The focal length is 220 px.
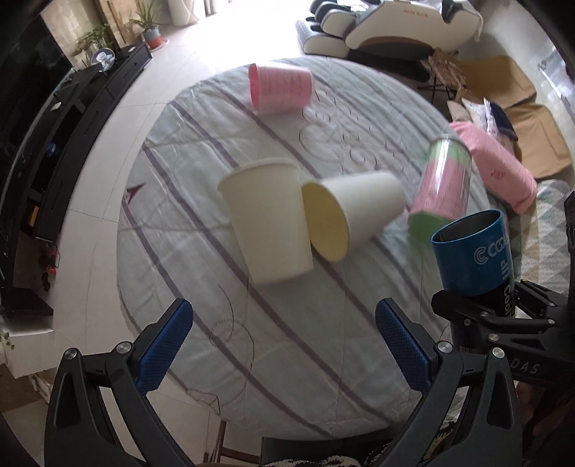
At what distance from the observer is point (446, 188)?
0.18 m

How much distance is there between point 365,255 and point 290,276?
0.10 meters

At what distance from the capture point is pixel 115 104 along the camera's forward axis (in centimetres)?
101.2

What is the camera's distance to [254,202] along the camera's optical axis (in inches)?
6.31

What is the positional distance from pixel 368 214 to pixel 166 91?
154.6 centimetres

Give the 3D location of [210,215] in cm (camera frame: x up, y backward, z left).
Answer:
(2.1, -21.5, 7.3)

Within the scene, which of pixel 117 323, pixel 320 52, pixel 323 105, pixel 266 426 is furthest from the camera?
pixel 320 52

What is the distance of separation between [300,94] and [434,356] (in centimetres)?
26.1

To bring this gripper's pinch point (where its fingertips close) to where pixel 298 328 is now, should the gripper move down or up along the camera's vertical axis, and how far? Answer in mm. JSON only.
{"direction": "down", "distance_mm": 54}

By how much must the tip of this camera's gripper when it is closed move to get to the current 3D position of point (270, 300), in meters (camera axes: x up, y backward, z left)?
(-0.026, -0.073, 0.012)

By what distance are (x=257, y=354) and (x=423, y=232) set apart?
223 mm

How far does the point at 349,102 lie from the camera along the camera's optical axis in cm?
26.3

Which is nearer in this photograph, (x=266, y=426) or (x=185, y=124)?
(x=266, y=426)

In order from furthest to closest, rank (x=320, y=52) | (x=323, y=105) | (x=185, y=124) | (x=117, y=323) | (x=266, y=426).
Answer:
(x=320, y=52), (x=117, y=323), (x=323, y=105), (x=185, y=124), (x=266, y=426)

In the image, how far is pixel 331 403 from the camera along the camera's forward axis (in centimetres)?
18.4

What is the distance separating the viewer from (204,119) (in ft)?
0.78

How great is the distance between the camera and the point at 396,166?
0.811ft

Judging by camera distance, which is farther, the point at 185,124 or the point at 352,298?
the point at 185,124

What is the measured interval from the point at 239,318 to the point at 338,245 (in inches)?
4.46

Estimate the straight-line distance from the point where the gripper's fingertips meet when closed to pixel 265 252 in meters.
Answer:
0.04

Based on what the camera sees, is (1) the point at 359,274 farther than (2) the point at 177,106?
No

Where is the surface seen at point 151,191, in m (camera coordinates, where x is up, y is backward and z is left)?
(0.051, -0.216, 0.148)

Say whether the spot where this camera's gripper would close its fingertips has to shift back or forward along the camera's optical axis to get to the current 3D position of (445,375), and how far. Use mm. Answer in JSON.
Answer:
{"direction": "back", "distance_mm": 84}

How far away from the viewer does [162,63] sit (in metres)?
1.15

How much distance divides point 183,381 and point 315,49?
1.86 meters

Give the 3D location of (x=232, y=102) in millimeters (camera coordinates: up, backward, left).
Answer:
(174, -246, 65)

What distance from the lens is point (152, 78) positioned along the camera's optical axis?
3.620 feet
